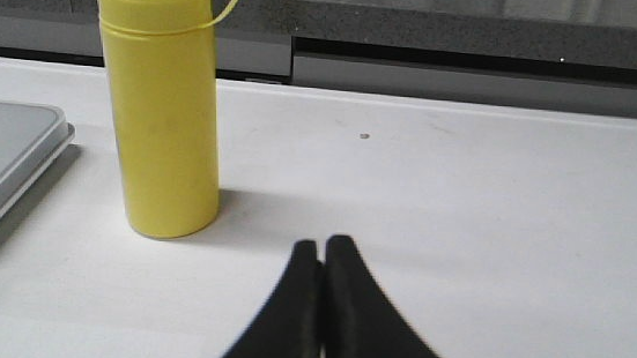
### Give the horizontal offset in the image from the fingertips to the scale at <8, 142>.
A. 222 mm to the right
B. 222 mm to the left
B. 222 mm to the left

### Along the approach direction, how far is the scale at <8, 142> past the fingertips?
A. 268 mm
B. 162 mm
C. 98 mm
D. 442 mm
A. 268 mm

